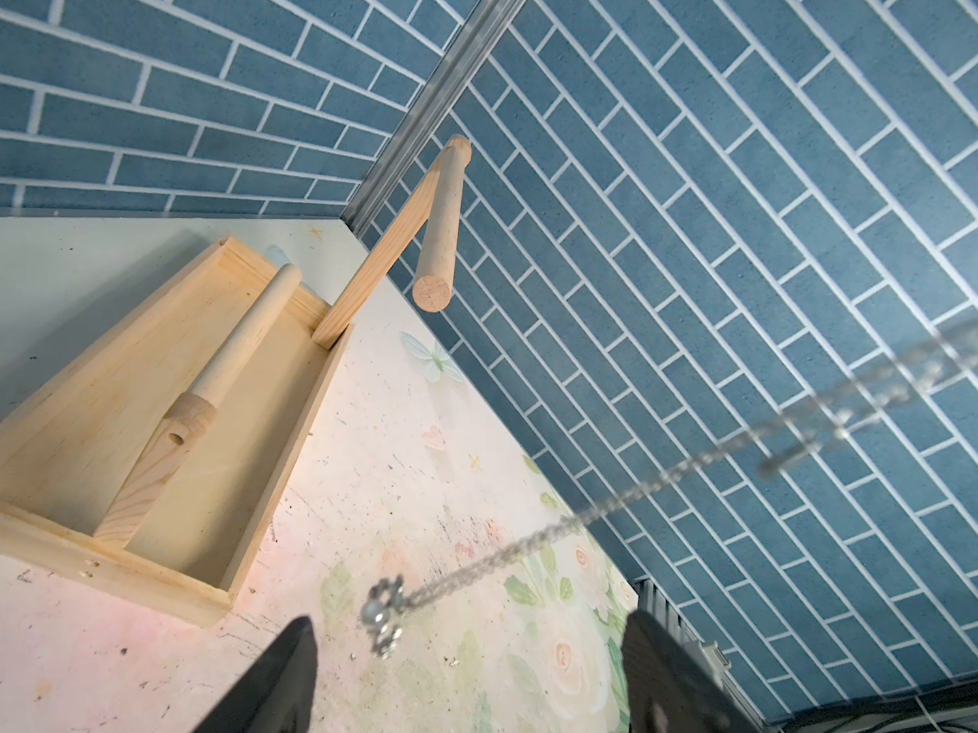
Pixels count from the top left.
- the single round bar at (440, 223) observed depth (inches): 9.4
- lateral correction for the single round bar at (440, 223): left
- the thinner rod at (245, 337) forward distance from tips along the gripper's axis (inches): 6.1
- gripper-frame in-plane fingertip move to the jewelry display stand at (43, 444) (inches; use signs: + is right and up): -10.3, -2.8
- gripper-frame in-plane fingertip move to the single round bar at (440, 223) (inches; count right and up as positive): -0.7, 1.8
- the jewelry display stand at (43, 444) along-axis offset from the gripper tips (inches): 6.2
